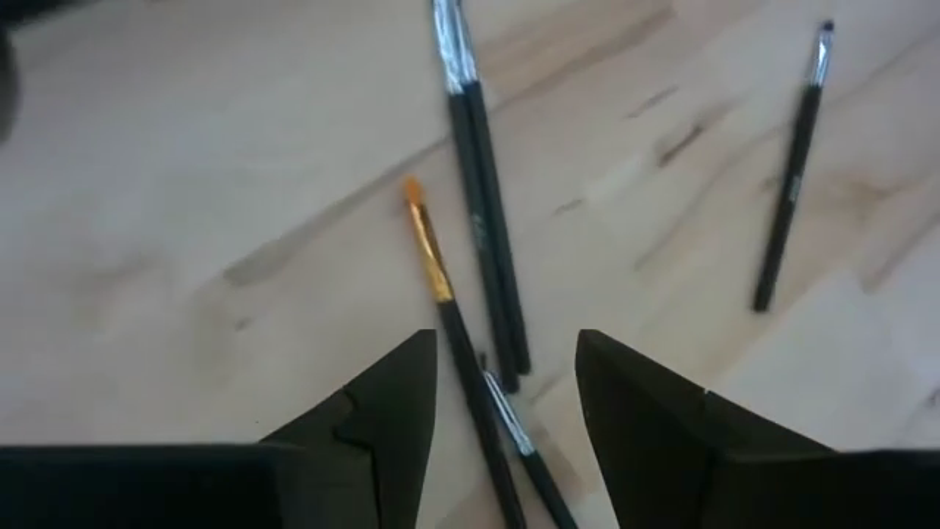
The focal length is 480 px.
- Estimate the straight-line distance from the gripper tips to the silver ferrule at pixel (504, 409).
1. 2 cm
2. 6 cm
3. 3 cm
- 2. 6 cm
- Would the gripper still be short of the thin dark paintbrush handle at pixel (804, 125) after advancing 6.9 cm in the direction it points?
1. No
2. Yes
- 2. Yes
- Vertically, in the tool's frame, how far is it from the tool tip's line to the thin dark paintbrush handle at pixel (804, 125)?
1. 4 cm down
2. 4 cm up
- 2. 4 cm up
